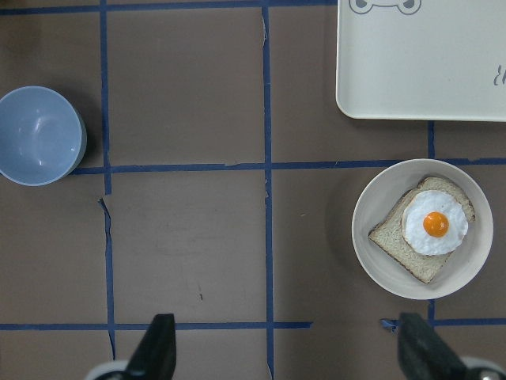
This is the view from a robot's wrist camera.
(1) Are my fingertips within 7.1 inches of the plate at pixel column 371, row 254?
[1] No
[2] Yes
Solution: 1
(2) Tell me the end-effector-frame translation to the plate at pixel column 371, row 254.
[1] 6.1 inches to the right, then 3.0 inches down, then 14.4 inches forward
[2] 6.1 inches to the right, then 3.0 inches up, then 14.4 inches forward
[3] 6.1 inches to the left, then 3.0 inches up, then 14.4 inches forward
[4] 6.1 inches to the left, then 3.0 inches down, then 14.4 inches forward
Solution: 1
